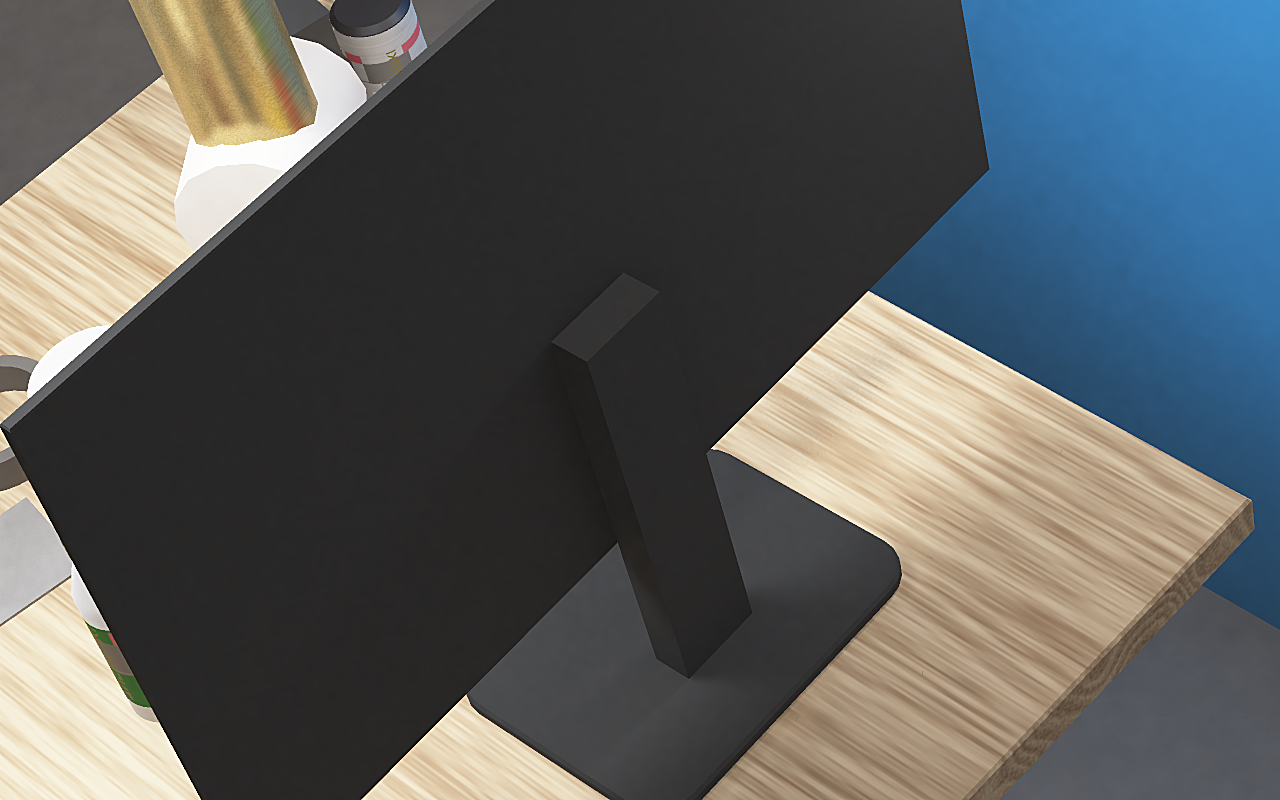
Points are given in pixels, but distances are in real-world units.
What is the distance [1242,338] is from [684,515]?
0.774m

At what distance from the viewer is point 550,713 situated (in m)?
1.788

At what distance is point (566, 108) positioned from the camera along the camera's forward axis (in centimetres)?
153.3

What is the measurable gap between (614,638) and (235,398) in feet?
1.411

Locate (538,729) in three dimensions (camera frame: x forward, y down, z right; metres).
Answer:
(1.782, 0.184, -0.057)

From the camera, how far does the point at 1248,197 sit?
222.6cm

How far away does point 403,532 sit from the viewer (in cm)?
157.7

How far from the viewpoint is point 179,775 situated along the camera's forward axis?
1.825 metres

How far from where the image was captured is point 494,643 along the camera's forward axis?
1.675 m

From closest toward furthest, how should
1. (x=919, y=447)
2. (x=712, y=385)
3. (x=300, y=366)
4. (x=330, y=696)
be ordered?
(x=300, y=366) → (x=330, y=696) → (x=712, y=385) → (x=919, y=447)

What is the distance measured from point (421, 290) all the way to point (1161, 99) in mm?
867

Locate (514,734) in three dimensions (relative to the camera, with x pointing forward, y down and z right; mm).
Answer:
(1789, 187, -70)

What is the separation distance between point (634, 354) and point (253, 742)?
271mm

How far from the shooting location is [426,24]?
10.865 feet

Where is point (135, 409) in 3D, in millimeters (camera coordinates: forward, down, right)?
(1396, 4, -220)

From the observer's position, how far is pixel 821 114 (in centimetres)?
169.7

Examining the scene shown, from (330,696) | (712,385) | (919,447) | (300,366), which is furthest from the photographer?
(919,447)

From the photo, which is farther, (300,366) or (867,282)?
(867,282)

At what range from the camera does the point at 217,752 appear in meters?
1.539

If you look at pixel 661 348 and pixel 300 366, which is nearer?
pixel 300 366

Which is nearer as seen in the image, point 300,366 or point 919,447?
point 300,366

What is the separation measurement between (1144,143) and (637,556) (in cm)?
71.7

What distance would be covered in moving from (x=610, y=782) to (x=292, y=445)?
1.165 ft
